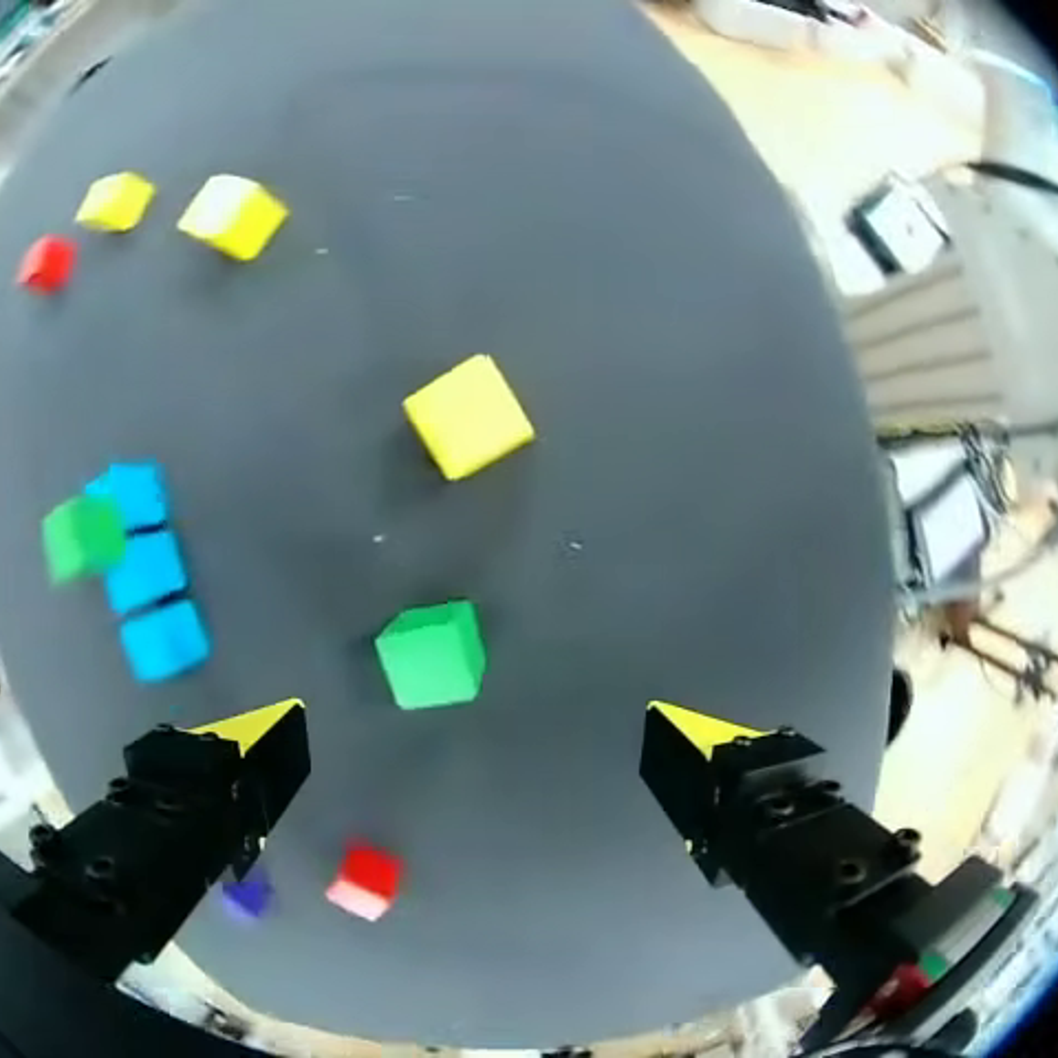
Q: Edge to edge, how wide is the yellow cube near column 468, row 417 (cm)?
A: 3.2
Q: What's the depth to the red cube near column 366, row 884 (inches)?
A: 7.3
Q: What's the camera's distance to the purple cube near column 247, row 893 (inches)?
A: 8.5
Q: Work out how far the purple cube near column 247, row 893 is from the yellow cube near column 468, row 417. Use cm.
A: 32.4
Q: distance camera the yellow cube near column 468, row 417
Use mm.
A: 140
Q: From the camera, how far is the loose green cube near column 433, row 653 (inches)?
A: 6.1
